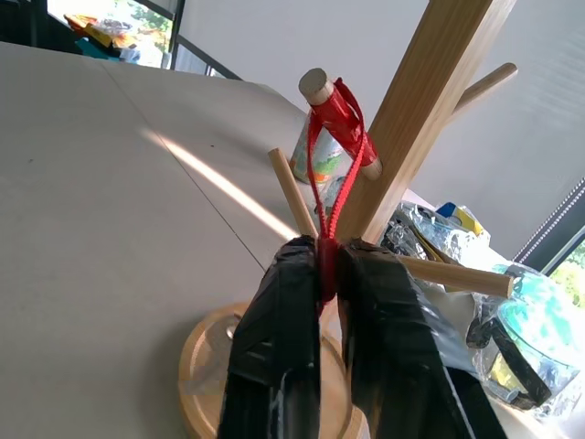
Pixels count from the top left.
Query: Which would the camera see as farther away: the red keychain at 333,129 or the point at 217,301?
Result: the point at 217,301
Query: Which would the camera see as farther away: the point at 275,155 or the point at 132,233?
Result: the point at 132,233
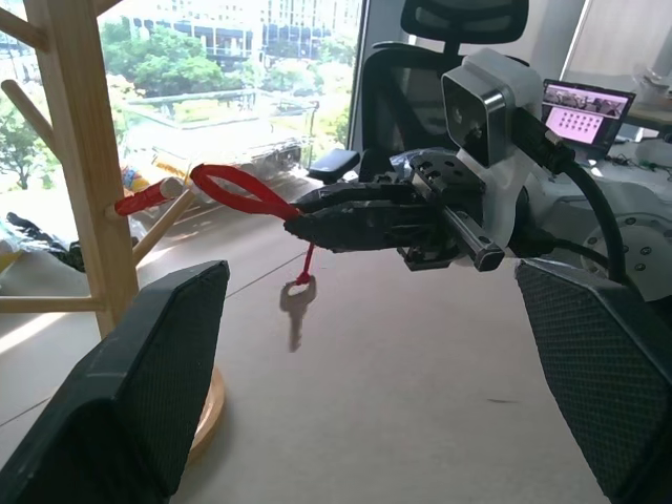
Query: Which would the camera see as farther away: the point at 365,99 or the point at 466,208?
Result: the point at 365,99
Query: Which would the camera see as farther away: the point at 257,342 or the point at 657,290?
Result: the point at 257,342
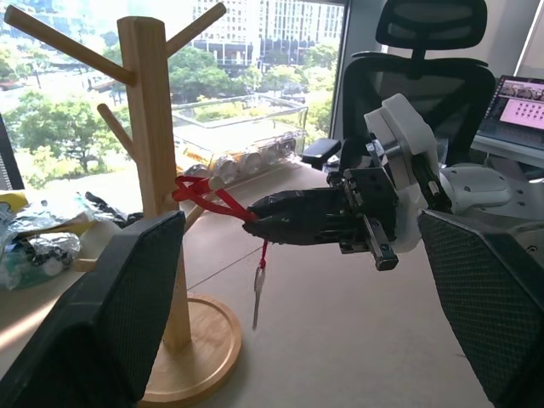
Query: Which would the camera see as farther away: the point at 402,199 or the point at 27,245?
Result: the point at 27,245
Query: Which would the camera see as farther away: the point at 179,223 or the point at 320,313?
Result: the point at 320,313
